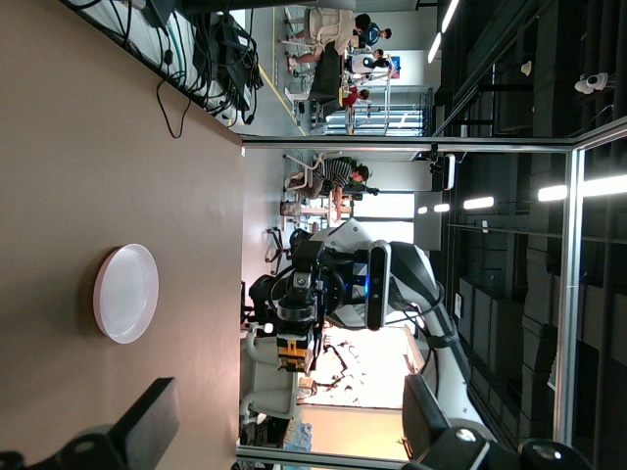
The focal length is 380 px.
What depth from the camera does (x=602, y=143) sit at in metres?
1.16

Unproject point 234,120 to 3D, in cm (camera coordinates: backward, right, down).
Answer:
(-131.2, -28.4, -41.0)

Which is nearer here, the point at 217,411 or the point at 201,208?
the point at 201,208

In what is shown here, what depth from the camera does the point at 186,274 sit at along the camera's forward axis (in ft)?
3.30

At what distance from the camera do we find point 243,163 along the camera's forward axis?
1.47 meters

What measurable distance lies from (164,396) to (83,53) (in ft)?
2.21

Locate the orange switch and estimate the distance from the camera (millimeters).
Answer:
(295, 349), 493 millimeters

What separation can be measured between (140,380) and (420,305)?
1.973ft

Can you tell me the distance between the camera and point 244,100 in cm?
130.7

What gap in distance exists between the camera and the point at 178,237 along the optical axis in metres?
0.96

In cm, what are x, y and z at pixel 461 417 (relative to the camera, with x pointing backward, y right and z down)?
(-65.8, 25.4, 31.2)

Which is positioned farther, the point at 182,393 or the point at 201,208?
the point at 201,208

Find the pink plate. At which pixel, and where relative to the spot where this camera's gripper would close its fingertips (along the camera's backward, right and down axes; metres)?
(125, 292), offset (-0.560, -0.356, 0.040)

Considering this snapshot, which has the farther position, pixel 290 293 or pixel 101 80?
pixel 101 80

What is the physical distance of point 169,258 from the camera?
91.2 cm

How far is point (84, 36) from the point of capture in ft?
2.00

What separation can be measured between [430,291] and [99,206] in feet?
1.93

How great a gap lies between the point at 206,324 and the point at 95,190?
608 millimetres

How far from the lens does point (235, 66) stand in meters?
1.16
